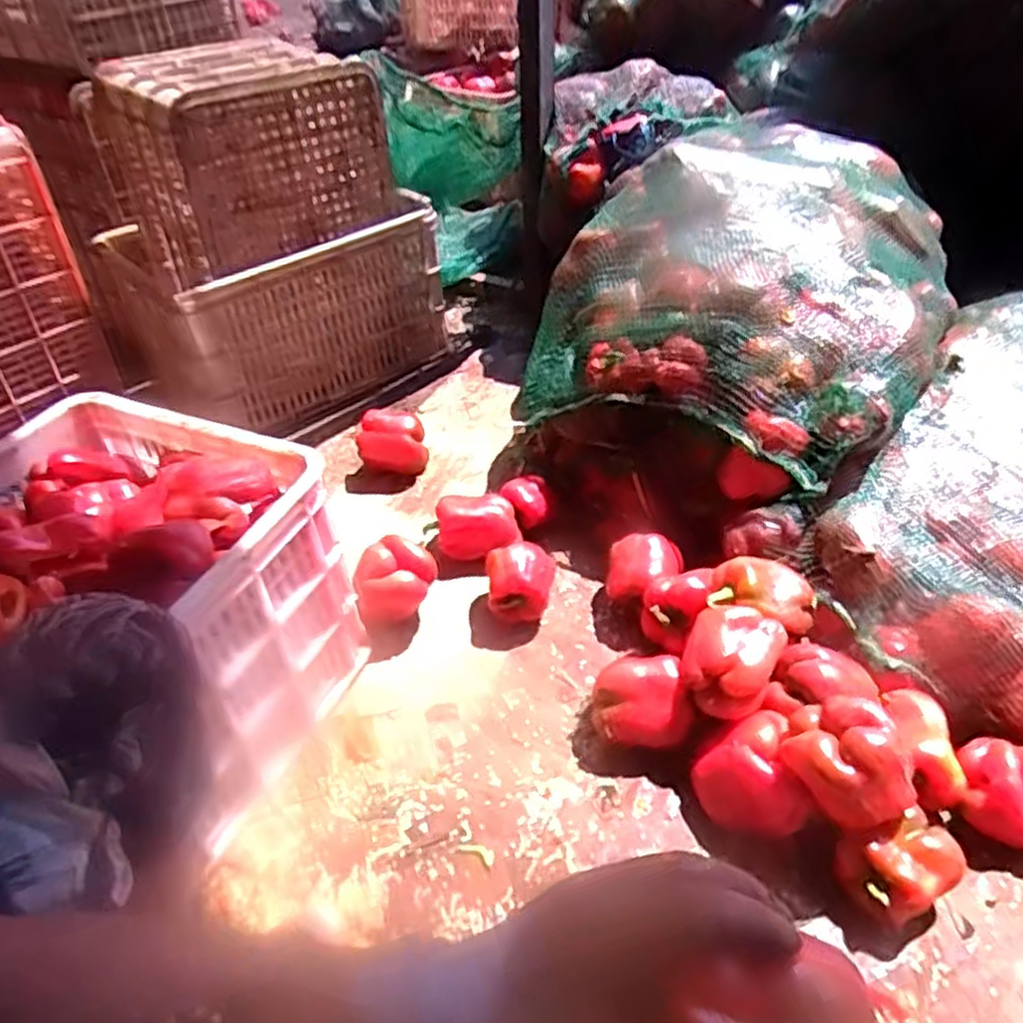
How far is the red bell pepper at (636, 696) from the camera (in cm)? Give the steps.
Edges: (590, 712), (694, 712)
Actual span ≈ 11.2 cm
Span in pixels = 694 − 590 = 104 px
Focal length ≈ 770 px
Depth = focal length × actual span ÷ span in pixels = 770 × 11.2 ÷ 104 = 82.9 cm
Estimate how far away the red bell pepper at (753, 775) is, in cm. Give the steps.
Edges: (742, 719), (782, 837)
Actual span ≈ 12.1 cm
Span in pixels = √((782 − 742)² + (837 − 719)²) = 125 px
Depth = focal length × actual span ÷ span in pixels = 770 × 12.1 ÷ 125 = 74.5 cm
